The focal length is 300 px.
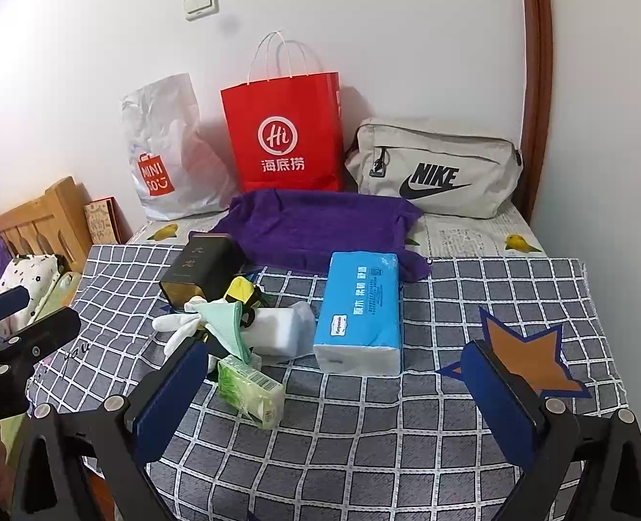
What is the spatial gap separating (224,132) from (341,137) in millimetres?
309

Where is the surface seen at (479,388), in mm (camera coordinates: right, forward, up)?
(54, 85, -44)

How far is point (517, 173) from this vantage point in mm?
553

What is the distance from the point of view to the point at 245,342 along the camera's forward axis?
322mm

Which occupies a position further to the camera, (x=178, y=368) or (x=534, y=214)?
(x=534, y=214)

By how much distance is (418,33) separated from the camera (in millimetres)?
498

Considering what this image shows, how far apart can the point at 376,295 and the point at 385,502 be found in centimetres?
21.9

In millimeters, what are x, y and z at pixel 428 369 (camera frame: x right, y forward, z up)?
(118, 298, -121)

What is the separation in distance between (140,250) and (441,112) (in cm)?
74.0

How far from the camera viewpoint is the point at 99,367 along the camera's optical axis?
1.083 feet

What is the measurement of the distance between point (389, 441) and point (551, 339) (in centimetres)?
25.2

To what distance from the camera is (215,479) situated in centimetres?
22.0

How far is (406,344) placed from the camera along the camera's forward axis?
335 mm

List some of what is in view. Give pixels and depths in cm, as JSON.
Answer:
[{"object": "blue tissue pack", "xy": [360, 312], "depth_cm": 30.9}]

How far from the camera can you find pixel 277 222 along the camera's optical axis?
57.8 centimetres

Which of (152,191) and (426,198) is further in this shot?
(152,191)

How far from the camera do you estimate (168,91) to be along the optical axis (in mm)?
466
